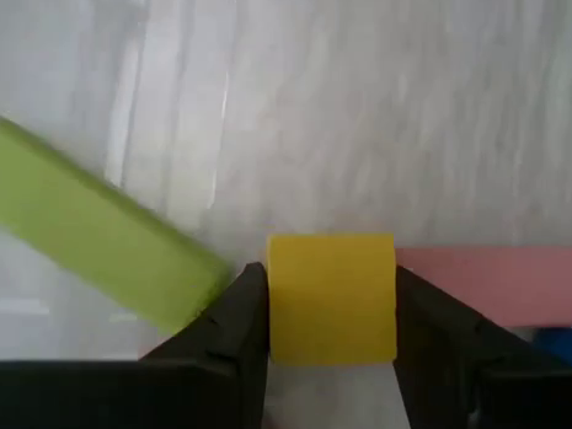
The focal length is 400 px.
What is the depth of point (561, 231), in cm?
13.8
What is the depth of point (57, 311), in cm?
11.8
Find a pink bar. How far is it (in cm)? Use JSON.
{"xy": [503, 285], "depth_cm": 11.0}
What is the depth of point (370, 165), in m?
0.13
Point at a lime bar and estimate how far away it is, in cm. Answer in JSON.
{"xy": [86, 226], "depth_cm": 10.6}
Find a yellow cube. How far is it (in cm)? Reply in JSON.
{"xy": [331, 298], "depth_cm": 8.7}
